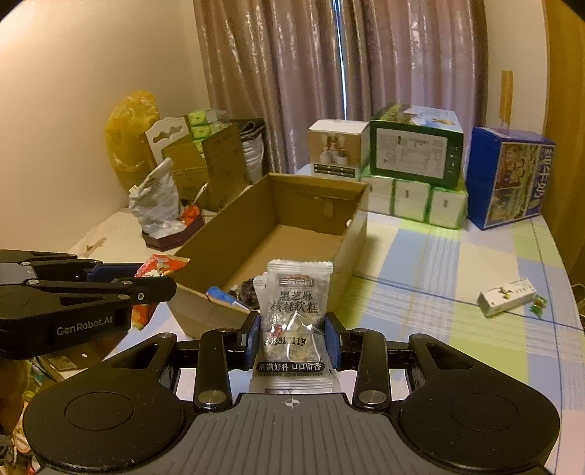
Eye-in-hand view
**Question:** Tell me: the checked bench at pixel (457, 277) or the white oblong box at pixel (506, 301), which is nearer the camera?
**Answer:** the white oblong box

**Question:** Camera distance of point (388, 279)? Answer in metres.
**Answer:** around 0.469 m

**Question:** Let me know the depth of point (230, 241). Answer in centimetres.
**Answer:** around 48.9 cm

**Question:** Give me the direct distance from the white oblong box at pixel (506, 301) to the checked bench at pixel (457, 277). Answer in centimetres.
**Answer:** around 11.3 cm

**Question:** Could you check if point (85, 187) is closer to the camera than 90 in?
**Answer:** yes

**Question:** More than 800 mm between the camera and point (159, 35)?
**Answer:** yes

